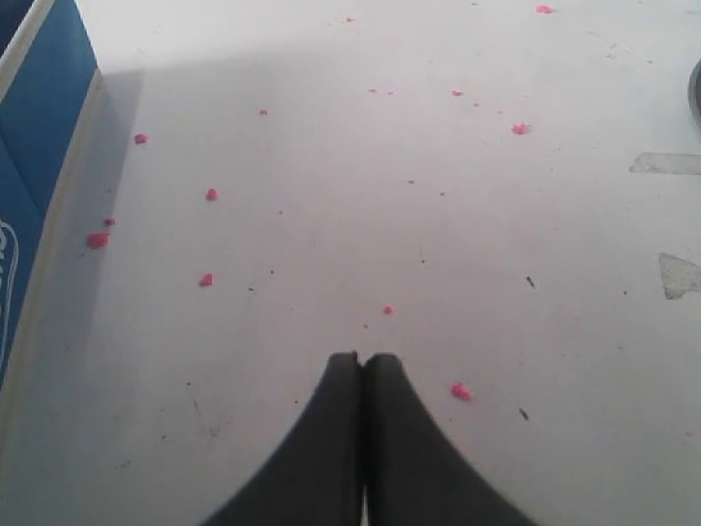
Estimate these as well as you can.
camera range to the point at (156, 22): 57.9 centimetres.
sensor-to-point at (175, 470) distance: 25.5 centimetres.
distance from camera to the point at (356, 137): 41.3 centimetres.
